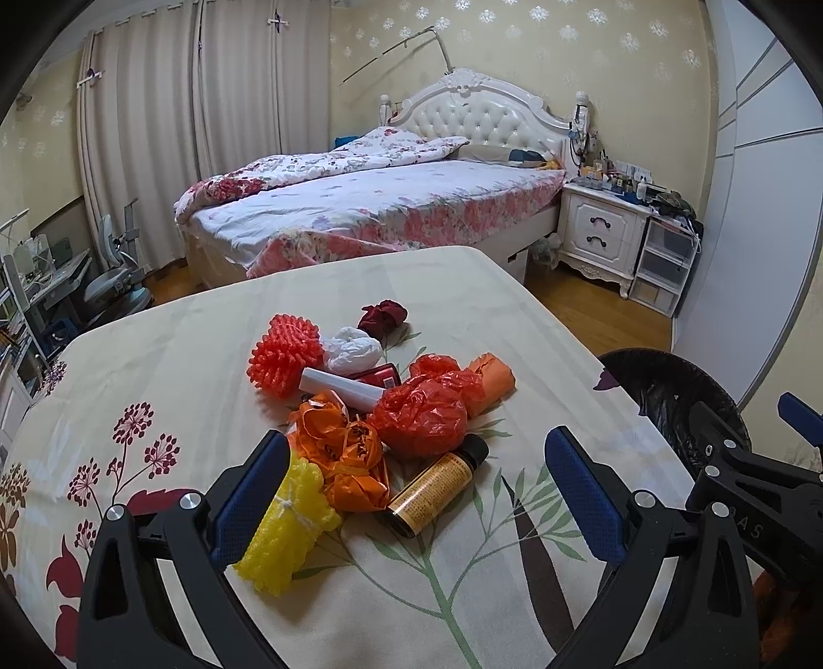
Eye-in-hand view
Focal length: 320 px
open gripper how much for the red plastic bag at <418, 417>, in inches? Answer in JSON.
Answer: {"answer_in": 1.9}
Who is nearer to the camera, the white nightstand at <601, 228> or the yellow foam roll at <298, 514>? Answer in JSON.
Answer: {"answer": "yellow foam roll"}
What's the distance between the yellow foam roll at <298, 514> and the white nightstand at <601, 228>, in inches? Answer in JSON.
Answer: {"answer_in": 73.4}
